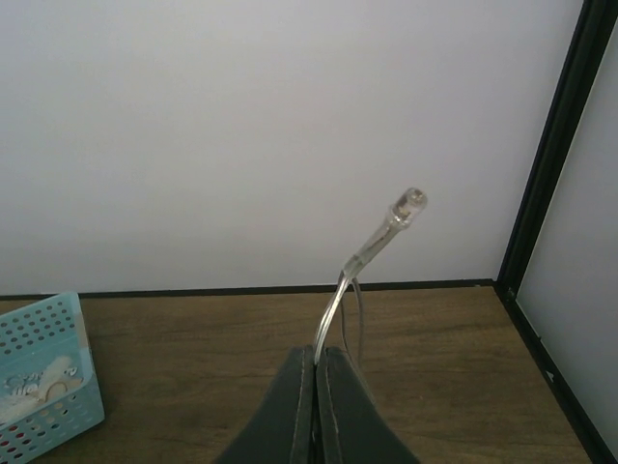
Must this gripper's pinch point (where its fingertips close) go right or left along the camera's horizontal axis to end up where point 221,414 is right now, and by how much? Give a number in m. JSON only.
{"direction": "left", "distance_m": 0.114}

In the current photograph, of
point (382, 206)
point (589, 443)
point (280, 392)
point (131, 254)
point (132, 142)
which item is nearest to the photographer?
point (280, 392)

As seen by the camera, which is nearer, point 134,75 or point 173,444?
point 173,444

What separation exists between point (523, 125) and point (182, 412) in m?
0.627

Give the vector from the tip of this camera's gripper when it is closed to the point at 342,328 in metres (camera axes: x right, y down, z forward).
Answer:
(0.053, 0.116, 0.495)

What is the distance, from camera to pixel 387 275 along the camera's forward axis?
0.710m

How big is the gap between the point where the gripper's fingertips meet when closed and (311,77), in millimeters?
484

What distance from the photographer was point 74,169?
59.2cm

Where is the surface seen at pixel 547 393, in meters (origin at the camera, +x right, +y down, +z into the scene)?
(0.317, 0.213, 0.491)

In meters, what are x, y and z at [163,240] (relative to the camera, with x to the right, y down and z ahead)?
(-0.255, 0.015, 0.669)

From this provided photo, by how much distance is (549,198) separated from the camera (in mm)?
582

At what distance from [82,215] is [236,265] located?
0.903 feet

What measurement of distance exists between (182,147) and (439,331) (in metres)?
0.487

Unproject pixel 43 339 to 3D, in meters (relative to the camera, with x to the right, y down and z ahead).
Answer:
(-0.418, 0.171, 0.592)

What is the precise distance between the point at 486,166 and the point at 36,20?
656mm

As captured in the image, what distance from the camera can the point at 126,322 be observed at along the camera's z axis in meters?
0.641

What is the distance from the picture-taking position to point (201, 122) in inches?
21.59

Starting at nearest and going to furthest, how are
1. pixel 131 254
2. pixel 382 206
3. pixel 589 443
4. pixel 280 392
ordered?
pixel 280 392, pixel 589 443, pixel 382 206, pixel 131 254

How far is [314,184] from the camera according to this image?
604 mm

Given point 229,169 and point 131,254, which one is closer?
point 229,169

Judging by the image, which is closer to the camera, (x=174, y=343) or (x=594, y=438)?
(x=594, y=438)

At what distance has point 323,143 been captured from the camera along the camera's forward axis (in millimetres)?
566

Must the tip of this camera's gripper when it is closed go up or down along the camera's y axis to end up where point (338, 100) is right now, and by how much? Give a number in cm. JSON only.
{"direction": "up", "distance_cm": 22.0}

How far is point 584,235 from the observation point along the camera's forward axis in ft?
1.673

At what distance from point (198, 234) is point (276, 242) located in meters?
0.138

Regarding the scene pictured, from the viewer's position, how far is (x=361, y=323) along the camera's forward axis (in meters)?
0.597

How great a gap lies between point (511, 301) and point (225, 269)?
0.519 m
